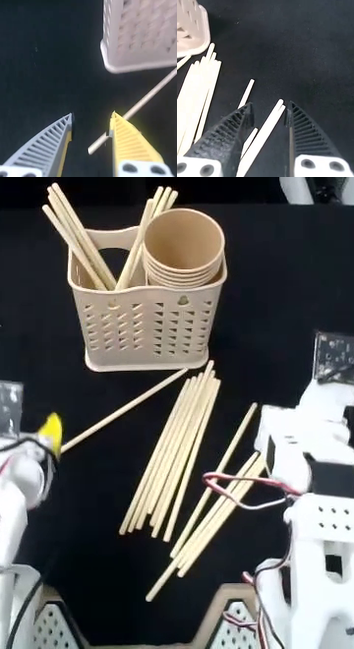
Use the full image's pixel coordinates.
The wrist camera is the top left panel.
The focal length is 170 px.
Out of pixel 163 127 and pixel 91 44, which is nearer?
pixel 163 127

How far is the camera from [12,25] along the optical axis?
0.321 meters

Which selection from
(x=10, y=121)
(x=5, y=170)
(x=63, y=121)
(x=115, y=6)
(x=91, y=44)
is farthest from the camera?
(x=91, y=44)

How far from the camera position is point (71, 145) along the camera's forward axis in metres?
0.202

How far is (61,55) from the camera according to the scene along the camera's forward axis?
0.281 meters

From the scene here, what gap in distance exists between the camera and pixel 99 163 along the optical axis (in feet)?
0.629

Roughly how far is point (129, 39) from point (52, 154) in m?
0.174

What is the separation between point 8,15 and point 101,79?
0.786 ft

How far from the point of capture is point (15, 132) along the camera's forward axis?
0.212m

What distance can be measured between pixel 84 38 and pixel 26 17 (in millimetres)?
130

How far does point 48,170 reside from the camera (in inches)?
2.97

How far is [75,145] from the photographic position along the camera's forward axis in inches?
7.94

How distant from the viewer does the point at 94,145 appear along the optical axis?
0.203 meters

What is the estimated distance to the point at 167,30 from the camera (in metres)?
0.204

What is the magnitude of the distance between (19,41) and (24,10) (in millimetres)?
85

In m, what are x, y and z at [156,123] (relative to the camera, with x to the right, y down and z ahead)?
(0.086, 0.044, 0.211)

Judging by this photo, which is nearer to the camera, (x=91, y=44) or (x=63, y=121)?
(x=63, y=121)

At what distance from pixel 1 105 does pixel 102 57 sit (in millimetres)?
164

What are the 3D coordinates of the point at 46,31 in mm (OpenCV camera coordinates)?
(-78, -106, 312)

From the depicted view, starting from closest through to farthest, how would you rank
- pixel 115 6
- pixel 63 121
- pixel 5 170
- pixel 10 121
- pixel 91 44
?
pixel 5 170, pixel 63 121, pixel 115 6, pixel 10 121, pixel 91 44

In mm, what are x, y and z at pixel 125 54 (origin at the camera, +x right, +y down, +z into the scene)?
(52, -48, 235)

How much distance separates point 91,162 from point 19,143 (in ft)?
0.294

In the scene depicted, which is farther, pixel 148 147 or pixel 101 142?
pixel 101 142
